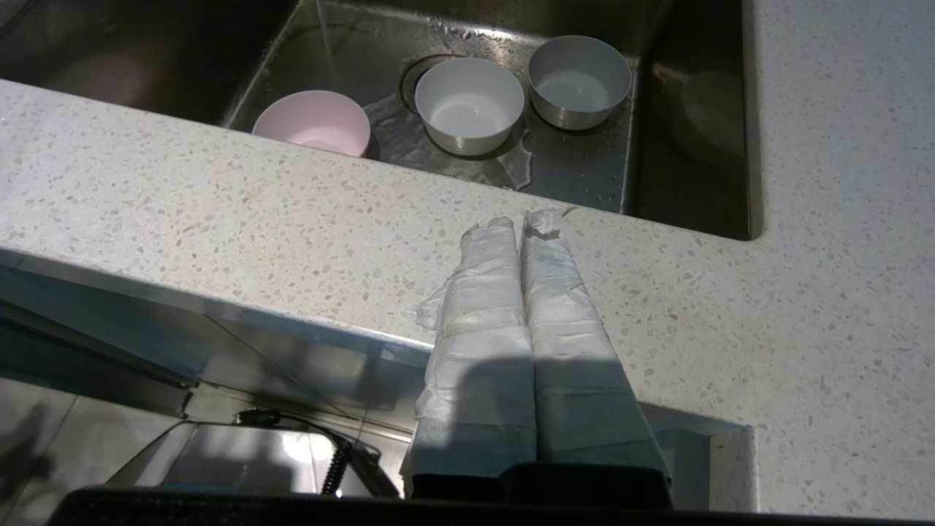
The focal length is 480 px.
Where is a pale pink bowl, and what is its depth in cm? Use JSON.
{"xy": [316, 119], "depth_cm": 53.3}
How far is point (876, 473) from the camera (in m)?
0.205
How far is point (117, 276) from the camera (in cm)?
21.9
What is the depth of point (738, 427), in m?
0.208
